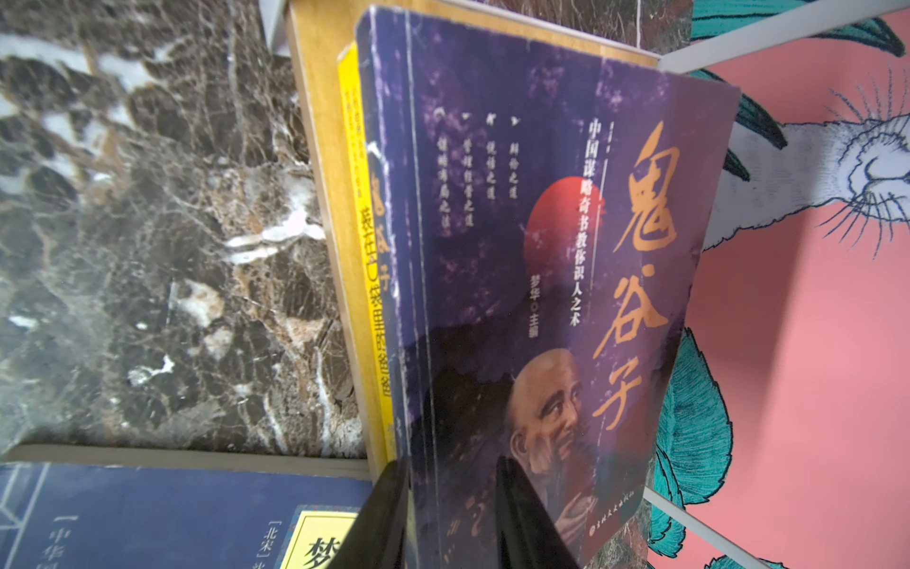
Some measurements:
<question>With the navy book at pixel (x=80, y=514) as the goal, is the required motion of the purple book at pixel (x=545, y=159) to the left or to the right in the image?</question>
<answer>left</answer>
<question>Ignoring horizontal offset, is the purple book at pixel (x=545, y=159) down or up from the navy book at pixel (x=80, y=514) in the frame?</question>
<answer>up</answer>
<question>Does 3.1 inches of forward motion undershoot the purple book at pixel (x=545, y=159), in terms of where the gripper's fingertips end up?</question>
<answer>no</answer>
